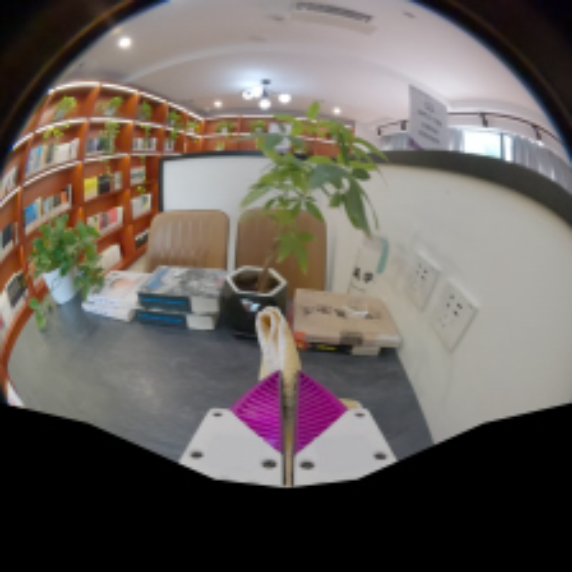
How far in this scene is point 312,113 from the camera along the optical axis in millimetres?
301

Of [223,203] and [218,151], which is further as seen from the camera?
[223,203]

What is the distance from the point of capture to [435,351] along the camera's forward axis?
0.326 meters

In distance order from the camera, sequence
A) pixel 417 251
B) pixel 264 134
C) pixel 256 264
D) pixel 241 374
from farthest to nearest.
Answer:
pixel 256 264 > pixel 417 251 > pixel 241 374 > pixel 264 134

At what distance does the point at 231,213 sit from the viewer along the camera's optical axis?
4.688ft

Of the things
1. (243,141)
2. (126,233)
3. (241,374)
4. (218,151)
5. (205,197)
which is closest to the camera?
(241,374)

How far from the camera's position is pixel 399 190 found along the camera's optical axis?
474mm

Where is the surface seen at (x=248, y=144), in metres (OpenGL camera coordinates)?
(-0.761, 2.866, -3.842)

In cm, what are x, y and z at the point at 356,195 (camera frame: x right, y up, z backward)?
(9.8, 12.6, -28.5)

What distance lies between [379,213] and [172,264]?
0.874 m

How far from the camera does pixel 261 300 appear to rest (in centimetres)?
41.2

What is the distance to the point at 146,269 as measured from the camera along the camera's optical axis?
0.918 m

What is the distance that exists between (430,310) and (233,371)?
1.270 ft

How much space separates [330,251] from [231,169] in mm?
833

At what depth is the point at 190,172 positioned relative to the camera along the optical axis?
1.269 metres

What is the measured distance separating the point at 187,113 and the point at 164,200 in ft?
9.671

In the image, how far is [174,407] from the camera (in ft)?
0.968

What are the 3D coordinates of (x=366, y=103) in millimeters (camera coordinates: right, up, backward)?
(1176, 2675, -2264)

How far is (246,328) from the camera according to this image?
0.440 m

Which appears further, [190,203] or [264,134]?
[190,203]

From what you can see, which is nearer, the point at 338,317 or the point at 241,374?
the point at 241,374

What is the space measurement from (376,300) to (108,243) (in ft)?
8.799

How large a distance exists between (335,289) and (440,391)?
0.820 meters
